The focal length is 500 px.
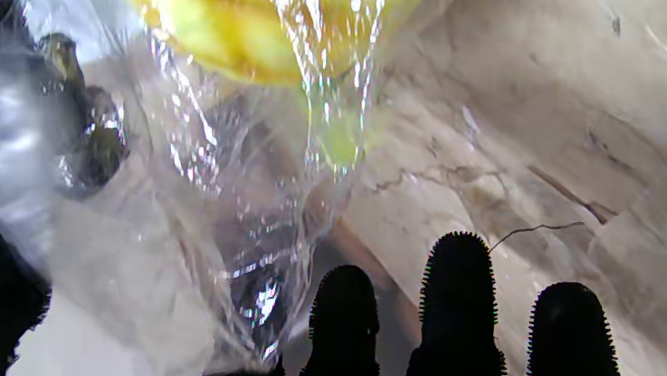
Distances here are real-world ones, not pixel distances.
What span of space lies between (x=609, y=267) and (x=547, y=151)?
4.3 cm

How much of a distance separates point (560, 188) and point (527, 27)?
0.181 ft

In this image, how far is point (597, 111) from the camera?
134 mm

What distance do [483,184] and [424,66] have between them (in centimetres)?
5.5

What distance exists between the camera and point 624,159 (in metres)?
0.133

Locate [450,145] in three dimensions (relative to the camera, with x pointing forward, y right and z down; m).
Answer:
(0.227, 0.053, -0.019)

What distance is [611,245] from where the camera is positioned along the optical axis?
153mm

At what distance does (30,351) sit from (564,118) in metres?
0.697

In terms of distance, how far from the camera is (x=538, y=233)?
0.634 ft

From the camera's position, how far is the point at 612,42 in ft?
0.387

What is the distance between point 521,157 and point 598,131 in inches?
1.63

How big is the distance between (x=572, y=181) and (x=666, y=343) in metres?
0.060

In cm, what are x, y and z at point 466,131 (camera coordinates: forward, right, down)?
(20.7, 5.5, -2.3)

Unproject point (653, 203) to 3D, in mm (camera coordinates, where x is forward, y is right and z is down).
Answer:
(130, 85, 4)

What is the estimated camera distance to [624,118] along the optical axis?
126 millimetres

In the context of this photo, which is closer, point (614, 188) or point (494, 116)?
point (614, 188)

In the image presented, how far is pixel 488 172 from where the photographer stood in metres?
0.206

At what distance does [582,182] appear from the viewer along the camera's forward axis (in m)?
0.153

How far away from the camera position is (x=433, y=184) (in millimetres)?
272
